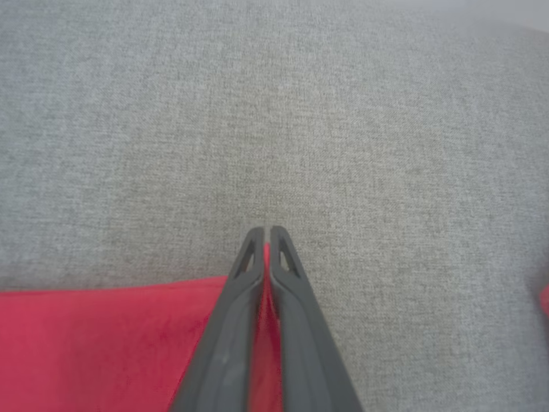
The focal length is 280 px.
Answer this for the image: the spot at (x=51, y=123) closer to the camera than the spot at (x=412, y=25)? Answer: Yes.
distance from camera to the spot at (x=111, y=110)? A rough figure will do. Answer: Approximately 13 centimetres.
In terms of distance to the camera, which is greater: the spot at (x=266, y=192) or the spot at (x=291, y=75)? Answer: The spot at (x=291, y=75).
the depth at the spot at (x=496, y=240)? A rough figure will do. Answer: Approximately 13 centimetres.
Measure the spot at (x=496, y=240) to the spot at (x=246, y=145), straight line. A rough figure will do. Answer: Approximately 13 centimetres.
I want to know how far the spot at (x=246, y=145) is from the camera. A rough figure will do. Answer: Approximately 13 centimetres.
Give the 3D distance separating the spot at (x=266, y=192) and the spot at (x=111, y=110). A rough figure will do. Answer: Approximately 8 centimetres.
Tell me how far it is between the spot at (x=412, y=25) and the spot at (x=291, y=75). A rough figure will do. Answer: Approximately 9 centimetres.
